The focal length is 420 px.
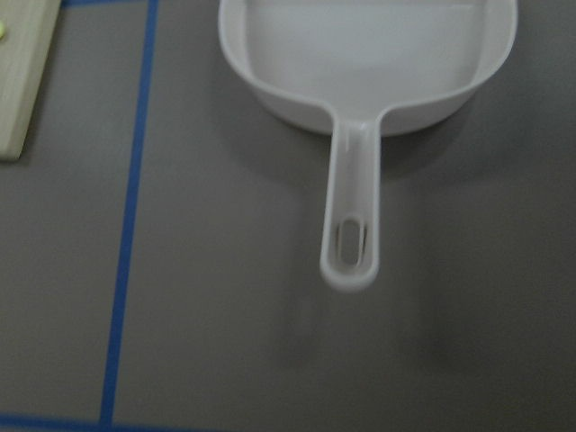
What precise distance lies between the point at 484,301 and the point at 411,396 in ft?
0.28

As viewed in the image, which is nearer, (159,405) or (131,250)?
(159,405)

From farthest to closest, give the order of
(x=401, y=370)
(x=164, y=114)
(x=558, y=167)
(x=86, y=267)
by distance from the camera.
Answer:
1. (x=164, y=114)
2. (x=86, y=267)
3. (x=558, y=167)
4. (x=401, y=370)

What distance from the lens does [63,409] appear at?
12.39 inches

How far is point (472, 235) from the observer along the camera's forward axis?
1.019 feet

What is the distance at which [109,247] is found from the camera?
0.34 meters

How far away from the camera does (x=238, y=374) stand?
30.5 cm

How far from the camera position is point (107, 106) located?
1.225 feet

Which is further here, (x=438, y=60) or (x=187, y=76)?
(x=187, y=76)

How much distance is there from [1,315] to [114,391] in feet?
0.39

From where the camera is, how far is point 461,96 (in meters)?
0.29

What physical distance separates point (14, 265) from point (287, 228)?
23.0 cm

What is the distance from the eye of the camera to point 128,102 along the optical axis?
0.37 metres

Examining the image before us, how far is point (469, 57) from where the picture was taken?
341 mm

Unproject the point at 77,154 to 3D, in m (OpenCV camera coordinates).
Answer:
(-0.184, -0.056, 0.366)

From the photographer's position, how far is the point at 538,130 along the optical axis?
1.061ft

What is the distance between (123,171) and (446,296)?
0.910 feet

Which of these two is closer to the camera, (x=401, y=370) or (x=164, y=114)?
(x=401, y=370)

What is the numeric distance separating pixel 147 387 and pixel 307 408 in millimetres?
120

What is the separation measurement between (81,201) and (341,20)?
272 mm

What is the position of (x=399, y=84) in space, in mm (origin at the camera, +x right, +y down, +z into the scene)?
(91, -110, 344)

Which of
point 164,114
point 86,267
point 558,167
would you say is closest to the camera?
point 558,167

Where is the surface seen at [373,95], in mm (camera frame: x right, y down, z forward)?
(70, -101, 344)
